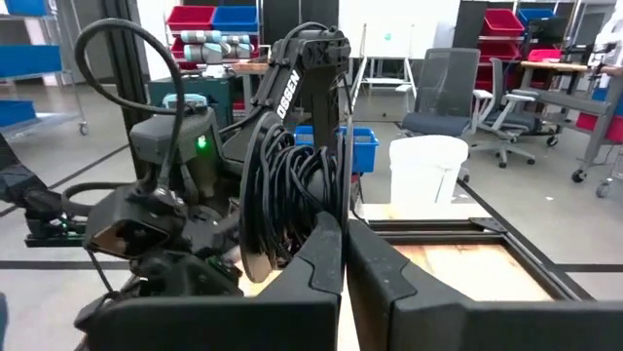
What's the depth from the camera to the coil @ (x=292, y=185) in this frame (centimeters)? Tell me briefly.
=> Maybe 12.4 centimeters.
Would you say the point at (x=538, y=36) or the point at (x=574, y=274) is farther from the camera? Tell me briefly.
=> I'd go with the point at (x=538, y=36).
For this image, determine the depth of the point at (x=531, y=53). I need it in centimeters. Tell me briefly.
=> About 354.2 centimeters.
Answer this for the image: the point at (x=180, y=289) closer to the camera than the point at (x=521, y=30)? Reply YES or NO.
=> YES.
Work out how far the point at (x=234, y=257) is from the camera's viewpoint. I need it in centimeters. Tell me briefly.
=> Somewhere near 25.0 centimeters.
